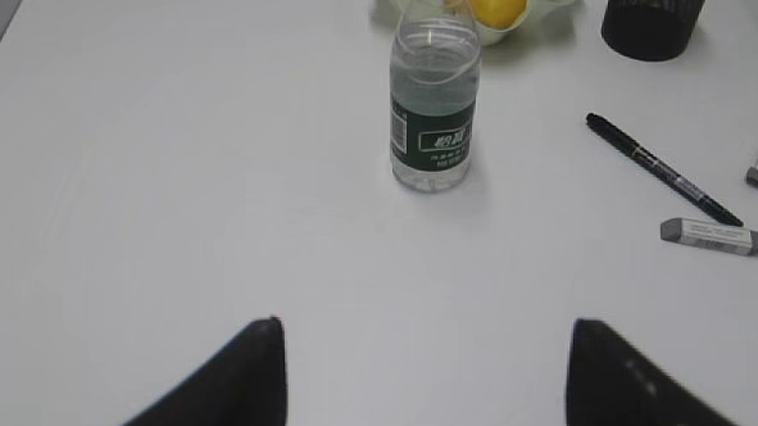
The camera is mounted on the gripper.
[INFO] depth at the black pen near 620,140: 491 mm
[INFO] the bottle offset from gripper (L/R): Right: 12 mm
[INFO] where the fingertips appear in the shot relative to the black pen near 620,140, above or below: Below
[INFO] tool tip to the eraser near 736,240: 374 mm
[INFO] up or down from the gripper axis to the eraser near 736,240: Down
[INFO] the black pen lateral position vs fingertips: Right: 157 mm
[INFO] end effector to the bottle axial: 282 mm
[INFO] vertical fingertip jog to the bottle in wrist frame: Up: 23 mm
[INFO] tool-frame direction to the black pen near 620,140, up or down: Down
